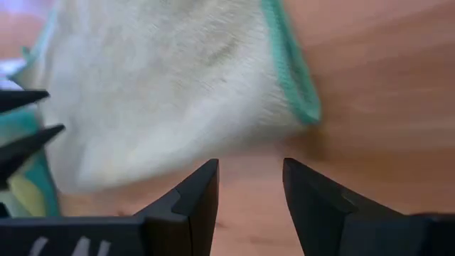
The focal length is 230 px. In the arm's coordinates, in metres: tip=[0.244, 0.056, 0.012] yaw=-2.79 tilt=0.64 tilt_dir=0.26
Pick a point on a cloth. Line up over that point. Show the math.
Cloth: at (173, 75)
Spot straight below the gripper: (278, 150)
Offset right in the image ≈ -0.083 m
Offset up in the image ≈ 0.037 m
Image right, in the arm's axes = (cos(yaw), sin(yaw)) = (cos(-2.79), sin(-2.79)) = (-0.939, -0.344)
Image up, in the arm's axes = (-sin(yaw), cos(yaw)) = (0.344, -0.939)
Move = offset right × image right + offset up × image up = -0.083 × (-0.939, -0.344) + 0.037 × (0.344, -0.939) = (0.091, -0.006) m
Target = tip + move = (0.244, 0.056) + (0.091, -0.006) = (0.335, 0.050) m
Length of the move = √(0.091² + (-0.006)²) = 0.091 m
Lined up before moving (within 0.02 m)? 0.091 ≥ 0.02, so no
